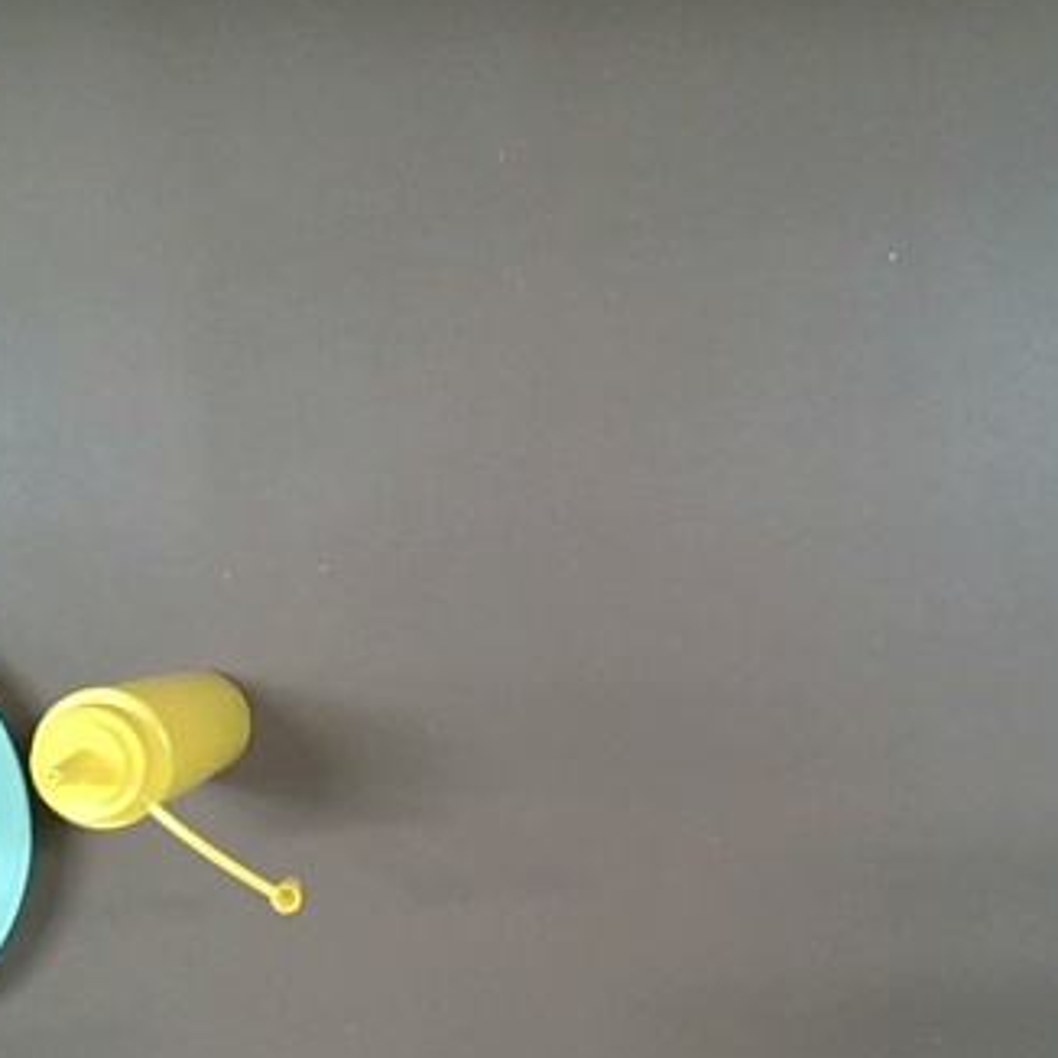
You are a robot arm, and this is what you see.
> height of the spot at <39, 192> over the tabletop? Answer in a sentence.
Its height is 0.0cm.
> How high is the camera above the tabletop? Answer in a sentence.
The camera is at 55.2cm.
